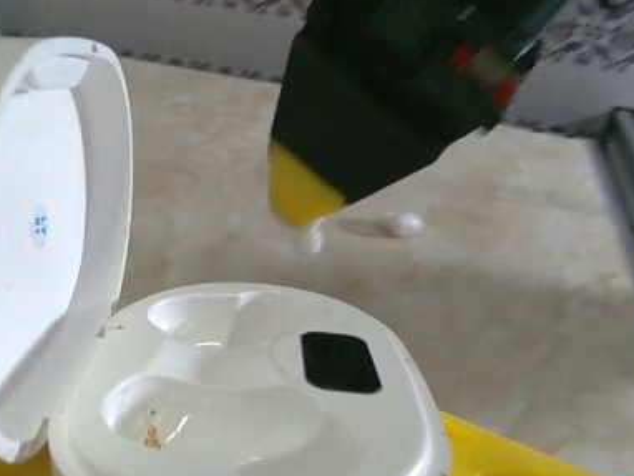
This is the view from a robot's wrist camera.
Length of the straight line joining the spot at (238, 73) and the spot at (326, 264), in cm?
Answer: approximately 37.8 cm
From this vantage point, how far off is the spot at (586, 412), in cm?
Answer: approximately 34.8 cm
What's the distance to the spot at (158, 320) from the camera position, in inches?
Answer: approximately 3.4 in
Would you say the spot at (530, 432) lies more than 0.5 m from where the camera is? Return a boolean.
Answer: false
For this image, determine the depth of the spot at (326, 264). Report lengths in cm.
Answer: approximately 41.5 cm
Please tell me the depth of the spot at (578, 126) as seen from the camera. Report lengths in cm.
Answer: approximately 68.9 cm
